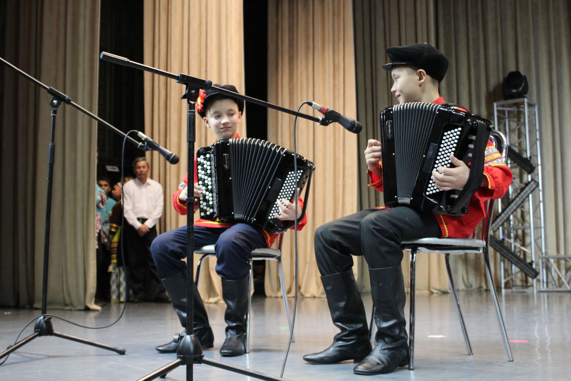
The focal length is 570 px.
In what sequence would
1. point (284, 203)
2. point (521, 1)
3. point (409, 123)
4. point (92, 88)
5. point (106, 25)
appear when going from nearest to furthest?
point (409, 123) → point (284, 203) → point (92, 88) → point (106, 25) → point (521, 1)

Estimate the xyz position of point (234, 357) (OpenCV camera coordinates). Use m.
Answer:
(-0.19, 0.61, 2.10)

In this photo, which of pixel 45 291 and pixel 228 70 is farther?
pixel 228 70

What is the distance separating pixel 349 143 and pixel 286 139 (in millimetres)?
634

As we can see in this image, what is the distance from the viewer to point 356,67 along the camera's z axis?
648 centimetres

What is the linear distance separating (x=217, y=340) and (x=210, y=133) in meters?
2.48

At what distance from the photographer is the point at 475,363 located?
1.92m

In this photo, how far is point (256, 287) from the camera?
633 centimetres

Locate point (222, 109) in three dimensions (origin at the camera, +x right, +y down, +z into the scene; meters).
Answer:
(-0.28, -0.35, 2.50)

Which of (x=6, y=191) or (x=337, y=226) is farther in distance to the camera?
(x=6, y=191)

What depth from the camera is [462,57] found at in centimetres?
668

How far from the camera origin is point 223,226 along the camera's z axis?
239 cm

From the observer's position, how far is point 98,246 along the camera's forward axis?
503 centimetres

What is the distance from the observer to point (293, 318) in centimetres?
187

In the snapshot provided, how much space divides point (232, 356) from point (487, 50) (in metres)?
5.75

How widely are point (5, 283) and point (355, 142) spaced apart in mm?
3342

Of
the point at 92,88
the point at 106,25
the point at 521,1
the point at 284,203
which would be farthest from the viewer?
the point at 521,1

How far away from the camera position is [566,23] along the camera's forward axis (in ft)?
22.0

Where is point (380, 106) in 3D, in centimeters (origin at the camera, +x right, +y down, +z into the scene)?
(105, -93, 632)

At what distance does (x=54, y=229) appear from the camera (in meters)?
4.18

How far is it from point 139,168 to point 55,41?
1205 millimetres

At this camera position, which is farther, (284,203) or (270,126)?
(270,126)

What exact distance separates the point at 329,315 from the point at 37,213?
7.57 feet
